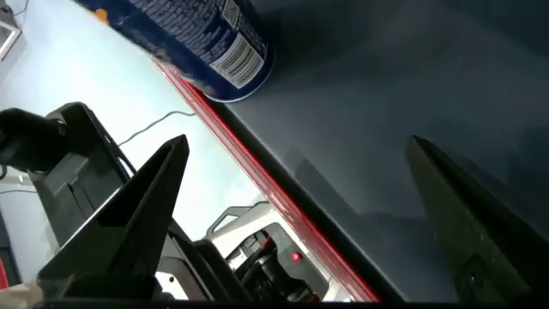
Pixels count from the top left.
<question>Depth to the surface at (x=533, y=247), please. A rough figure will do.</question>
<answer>7 cm</answer>
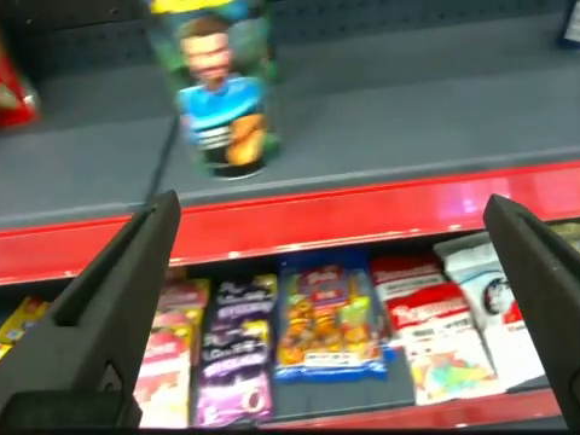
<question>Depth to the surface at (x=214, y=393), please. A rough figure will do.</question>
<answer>59 cm</answer>
